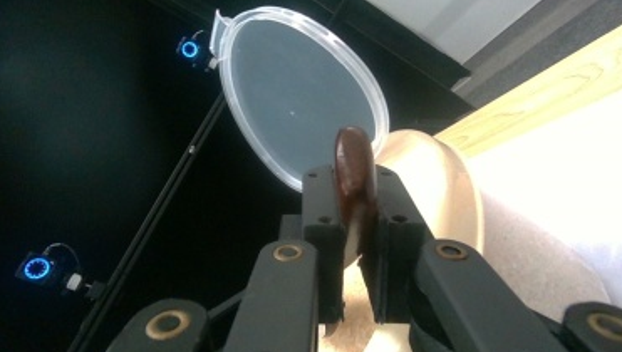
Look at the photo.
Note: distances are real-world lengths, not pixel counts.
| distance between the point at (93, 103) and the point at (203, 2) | 0.60 metres. |
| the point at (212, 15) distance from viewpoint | 1.46 metres. |
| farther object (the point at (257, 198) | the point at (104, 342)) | The point at (257, 198). |
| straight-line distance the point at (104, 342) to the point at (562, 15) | 2.05 metres. |
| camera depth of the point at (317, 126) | 0.25 metres. |
